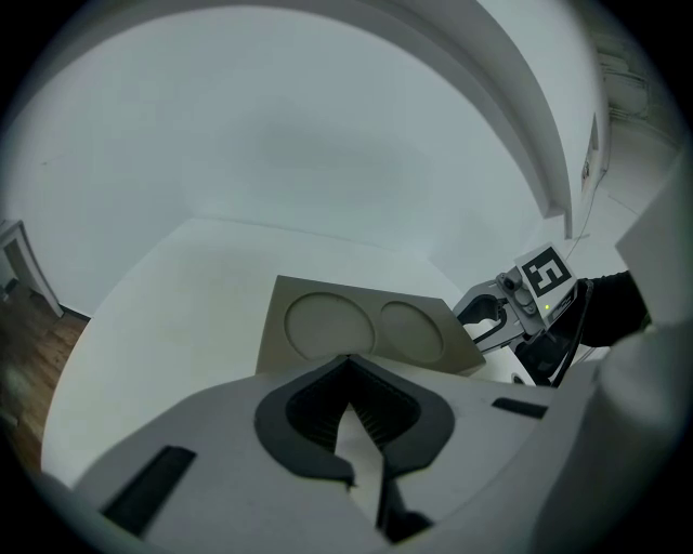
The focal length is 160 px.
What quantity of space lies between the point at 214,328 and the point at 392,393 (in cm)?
20.0

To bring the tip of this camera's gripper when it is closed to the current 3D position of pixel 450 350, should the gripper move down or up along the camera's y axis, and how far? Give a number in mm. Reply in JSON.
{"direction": "down", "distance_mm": 31}

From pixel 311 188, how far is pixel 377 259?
25.5cm

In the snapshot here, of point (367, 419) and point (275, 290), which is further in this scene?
point (275, 290)

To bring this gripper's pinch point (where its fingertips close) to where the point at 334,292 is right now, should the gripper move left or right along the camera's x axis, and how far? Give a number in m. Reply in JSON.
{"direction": "left", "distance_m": 0.021}

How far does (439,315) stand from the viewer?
0.199 m

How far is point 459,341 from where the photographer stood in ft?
0.566

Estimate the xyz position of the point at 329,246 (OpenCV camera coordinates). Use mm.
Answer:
(-45, -79, 419)

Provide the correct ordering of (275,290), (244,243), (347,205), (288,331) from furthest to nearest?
(347,205) → (244,243) → (275,290) → (288,331)

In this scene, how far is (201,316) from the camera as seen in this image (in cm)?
16.0

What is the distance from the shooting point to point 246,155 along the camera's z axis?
28.7 cm

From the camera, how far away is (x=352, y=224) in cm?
46.2

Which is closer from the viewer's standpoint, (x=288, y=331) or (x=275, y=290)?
(x=288, y=331)

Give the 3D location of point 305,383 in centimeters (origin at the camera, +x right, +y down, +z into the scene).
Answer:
(-1.9, 5.0, 6.6)

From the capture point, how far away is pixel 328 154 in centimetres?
33.4

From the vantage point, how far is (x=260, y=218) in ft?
1.265

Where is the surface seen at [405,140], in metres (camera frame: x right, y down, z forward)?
(0.154, -0.359, 0.342)

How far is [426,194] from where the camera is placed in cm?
45.2

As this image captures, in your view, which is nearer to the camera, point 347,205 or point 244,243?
point 244,243

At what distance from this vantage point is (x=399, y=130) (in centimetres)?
32.4

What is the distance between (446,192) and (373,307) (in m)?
0.524

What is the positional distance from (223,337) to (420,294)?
1.271 feet

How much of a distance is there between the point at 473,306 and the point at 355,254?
0.958ft

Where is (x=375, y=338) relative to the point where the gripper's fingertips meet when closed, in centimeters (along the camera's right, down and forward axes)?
(1.8, 0.4, 3.6)

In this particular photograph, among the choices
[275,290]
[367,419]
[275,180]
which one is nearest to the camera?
[367,419]

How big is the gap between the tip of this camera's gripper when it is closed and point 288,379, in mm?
55

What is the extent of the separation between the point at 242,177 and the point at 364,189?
1.017ft
